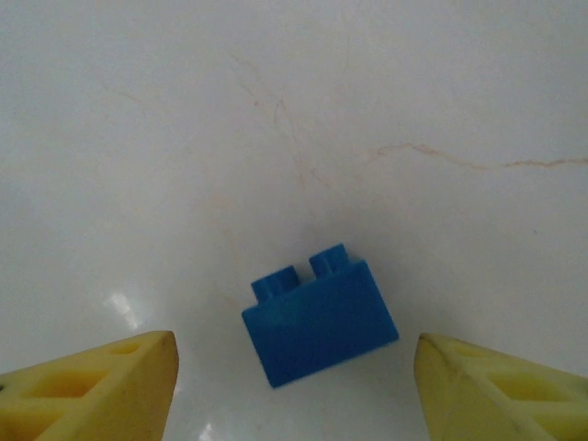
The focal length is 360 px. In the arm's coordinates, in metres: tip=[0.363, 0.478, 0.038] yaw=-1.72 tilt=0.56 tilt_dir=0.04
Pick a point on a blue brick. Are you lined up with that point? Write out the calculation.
Blue brick: pixel (321, 322)
Going straight down, the gripper lands at: (297, 349)
Gap right in the image ≈ 0.007 m
Gap up in the image ≈ 0.010 m
Image right, in the arm's axes = (cos(yaw), sin(yaw)) = (cos(-1.72), sin(-1.72)) = (-0.149, -0.989)
Image up, in the arm's axes = (-sin(yaw), cos(yaw)) = (0.989, -0.149)
Move = gap right × image right + gap up × image up = 0.007 × (-0.149, -0.989) + 0.010 × (0.989, -0.149) = (0.009, -0.008) m
Target = tip + move = (0.363, 0.478) + (0.009, -0.008) = (0.372, 0.470) m
Length of the move = √(0.009² + (-0.008)²) = 0.012 m
Lined up (within 0.02 m)? 0.012 < 0.02, so yes
